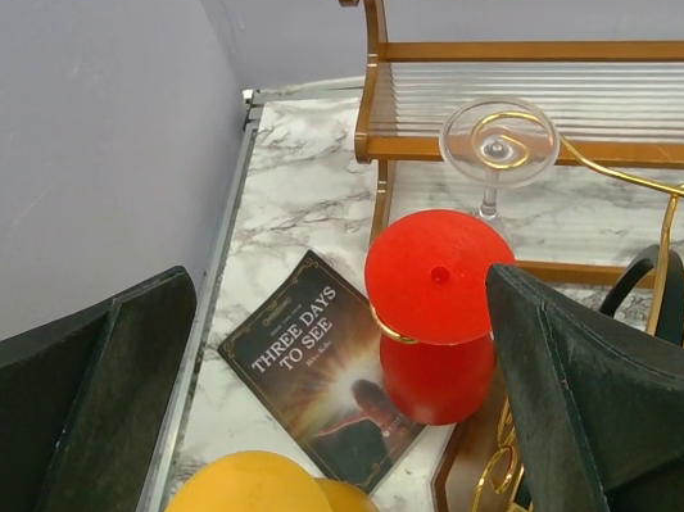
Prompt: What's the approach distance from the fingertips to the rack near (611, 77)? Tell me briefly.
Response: The approach-axis offset between the TCP and the rack near (611, 77) is 12.3 inches.

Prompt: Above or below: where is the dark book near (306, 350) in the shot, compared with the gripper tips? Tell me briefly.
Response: The dark book near (306, 350) appears below the gripper tips in the shot.

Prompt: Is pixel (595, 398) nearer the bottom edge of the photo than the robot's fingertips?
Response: Yes.

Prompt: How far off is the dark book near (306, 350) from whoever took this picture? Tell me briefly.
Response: The z-distance from the camera to the dark book near (306, 350) is 19.9 inches.

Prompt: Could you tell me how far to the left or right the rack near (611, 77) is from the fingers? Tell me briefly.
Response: Taken left-right from the claw, the rack near (611, 77) is located 9.5 inches to the right.

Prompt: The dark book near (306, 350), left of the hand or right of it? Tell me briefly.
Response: From the hand's current position, the dark book near (306, 350) is to the left.

